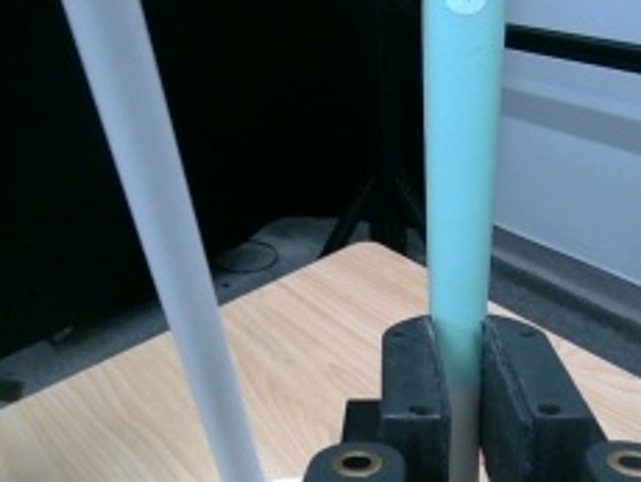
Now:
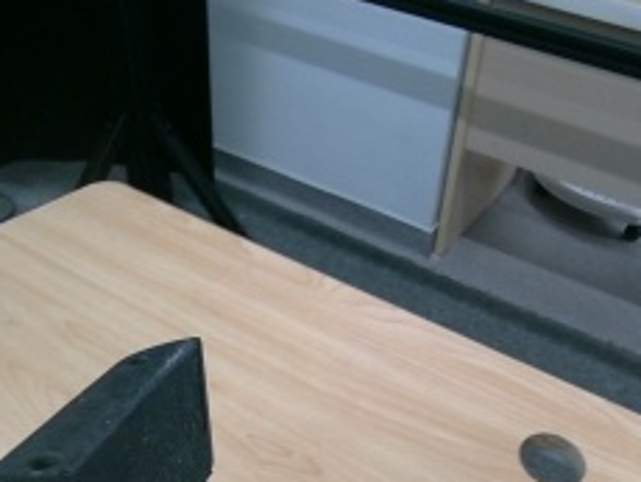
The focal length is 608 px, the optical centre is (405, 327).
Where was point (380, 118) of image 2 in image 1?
[613, 177]
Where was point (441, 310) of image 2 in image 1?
out of view
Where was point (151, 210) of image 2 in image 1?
[403, 268]
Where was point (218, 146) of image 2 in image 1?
hidden
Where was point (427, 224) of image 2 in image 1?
out of view
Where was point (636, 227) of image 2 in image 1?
out of view
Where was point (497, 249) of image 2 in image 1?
out of view
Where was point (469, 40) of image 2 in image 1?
out of view
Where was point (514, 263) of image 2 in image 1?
out of view
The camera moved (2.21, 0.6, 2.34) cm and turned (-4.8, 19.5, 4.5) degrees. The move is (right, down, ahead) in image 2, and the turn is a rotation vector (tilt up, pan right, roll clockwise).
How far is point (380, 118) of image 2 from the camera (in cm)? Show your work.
Match in image 1: (613, 177)
Lens distortion: small
Corrected for the turn = (613, 177) rotated by (4.8, -19.5, -4.5) degrees = (387, 123)
Parallax in x = 387 − 380 = 7 px, too small to triangulate
Depth ≈ 154.2 cm
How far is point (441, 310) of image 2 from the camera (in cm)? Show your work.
Match in image 1: out of view, so can't triangulate
Depth ≈ 156.6 cm
